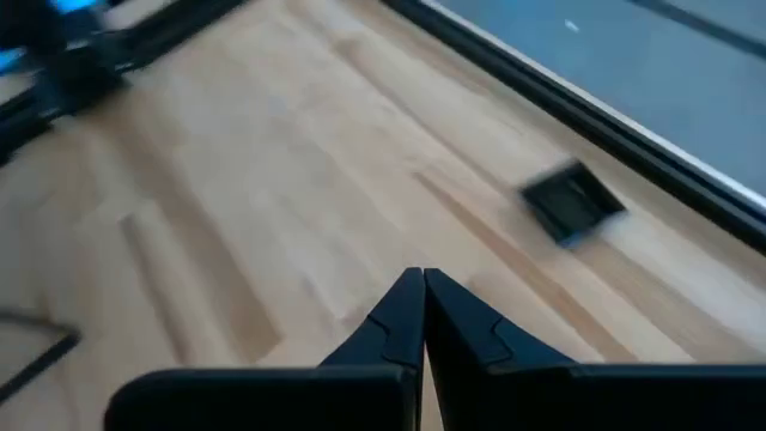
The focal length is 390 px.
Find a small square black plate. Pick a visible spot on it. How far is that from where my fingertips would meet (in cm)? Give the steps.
Where the fingertips would meet: pixel (427, 282), depth ≈ 10.9 cm
Small square black plate: pixel (572, 204), depth ≈ 32.2 cm
Forward = object depth − fingertip depth = 32.2 − 10.9 = 21.3 cm
Right of the fingertips ≈ 14.2 cm
Down from the fingertips ≈ -2.9 cm
Distance = √(forward² + right² + down²) = √(21.3² + 14.2² + (-2.9)²) = 25.8 cm
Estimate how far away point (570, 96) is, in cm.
35.7
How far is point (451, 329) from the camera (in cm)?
7.2
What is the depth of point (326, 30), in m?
0.496
